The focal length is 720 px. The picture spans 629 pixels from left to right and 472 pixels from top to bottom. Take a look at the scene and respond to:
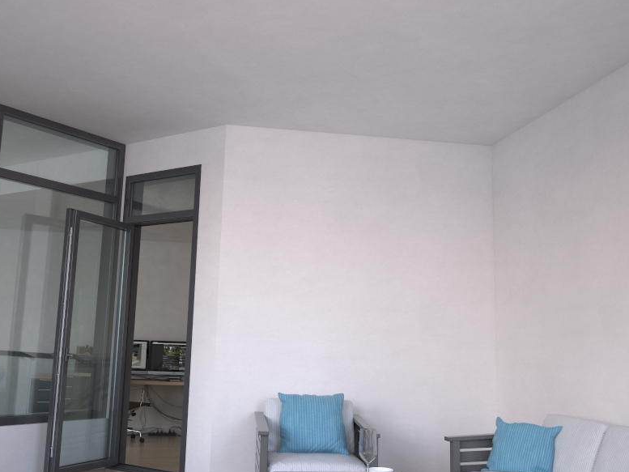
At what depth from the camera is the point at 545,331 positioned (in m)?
5.23

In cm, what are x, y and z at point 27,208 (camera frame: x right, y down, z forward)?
(-226, -22, 556)

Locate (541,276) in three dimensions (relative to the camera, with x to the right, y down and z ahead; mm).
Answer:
(1652, 293, 5320)

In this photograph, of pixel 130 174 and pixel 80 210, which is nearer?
pixel 80 210

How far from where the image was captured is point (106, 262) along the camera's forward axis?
5.92 metres

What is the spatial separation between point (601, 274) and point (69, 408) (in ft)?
12.9

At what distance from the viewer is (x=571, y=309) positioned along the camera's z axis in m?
4.91

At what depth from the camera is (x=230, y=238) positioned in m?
5.66

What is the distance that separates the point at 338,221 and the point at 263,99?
1236mm

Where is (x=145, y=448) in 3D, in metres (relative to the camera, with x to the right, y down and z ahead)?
(-2.02, 2.54, 8.55)

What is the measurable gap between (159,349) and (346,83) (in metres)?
6.23

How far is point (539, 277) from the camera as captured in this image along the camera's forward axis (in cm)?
534

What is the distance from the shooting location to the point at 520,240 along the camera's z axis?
564 cm

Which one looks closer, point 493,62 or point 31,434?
point 493,62

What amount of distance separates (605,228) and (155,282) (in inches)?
276

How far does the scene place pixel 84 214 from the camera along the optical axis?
18.4 feet

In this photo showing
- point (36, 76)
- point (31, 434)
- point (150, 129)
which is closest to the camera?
point (36, 76)

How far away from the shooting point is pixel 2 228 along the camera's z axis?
5361 millimetres

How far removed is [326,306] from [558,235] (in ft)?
5.97

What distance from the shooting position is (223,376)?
5489 mm

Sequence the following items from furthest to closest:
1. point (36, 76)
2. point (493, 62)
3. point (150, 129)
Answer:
point (150, 129) → point (36, 76) → point (493, 62)

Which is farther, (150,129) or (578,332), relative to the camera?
(150,129)

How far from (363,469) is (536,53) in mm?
2838
